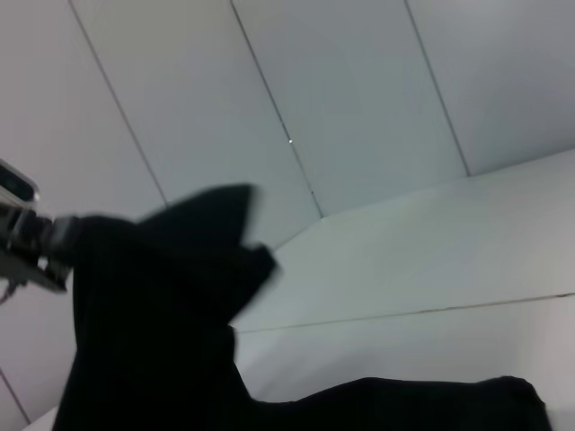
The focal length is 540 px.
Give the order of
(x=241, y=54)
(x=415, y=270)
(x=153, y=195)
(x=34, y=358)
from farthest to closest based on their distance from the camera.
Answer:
(x=241, y=54)
(x=153, y=195)
(x=34, y=358)
(x=415, y=270)

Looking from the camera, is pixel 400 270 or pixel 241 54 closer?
pixel 400 270

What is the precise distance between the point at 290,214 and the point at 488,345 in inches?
35.79

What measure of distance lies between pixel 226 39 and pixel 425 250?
764 millimetres

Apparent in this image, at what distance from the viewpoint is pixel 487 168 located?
3.680 feet

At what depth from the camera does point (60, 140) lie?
3.312ft

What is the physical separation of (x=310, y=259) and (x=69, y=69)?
58.5 centimetres

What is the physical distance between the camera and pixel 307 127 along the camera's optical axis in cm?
134.4

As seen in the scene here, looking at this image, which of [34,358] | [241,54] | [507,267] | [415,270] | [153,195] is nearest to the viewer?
[507,267]

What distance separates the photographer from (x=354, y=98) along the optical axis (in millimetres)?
1236

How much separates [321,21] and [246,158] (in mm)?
351

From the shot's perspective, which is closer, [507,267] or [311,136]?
[507,267]

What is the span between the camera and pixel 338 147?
4.321 feet

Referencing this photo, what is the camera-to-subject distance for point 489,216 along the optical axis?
844mm

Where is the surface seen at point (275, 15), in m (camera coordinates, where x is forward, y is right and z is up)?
(1.270, -0.041, 0.467)

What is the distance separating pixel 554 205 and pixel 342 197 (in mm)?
651

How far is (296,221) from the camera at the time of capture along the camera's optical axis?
1.375 meters

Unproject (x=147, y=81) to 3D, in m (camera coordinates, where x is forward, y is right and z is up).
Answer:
(1.146, -0.304, 0.285)

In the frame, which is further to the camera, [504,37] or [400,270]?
[504,37]

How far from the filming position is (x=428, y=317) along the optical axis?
0.588 m

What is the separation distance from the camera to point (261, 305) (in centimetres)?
91.1

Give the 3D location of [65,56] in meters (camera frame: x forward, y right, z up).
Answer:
(1.036, -0.429, 0.304)

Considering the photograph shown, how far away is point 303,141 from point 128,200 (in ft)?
1.589
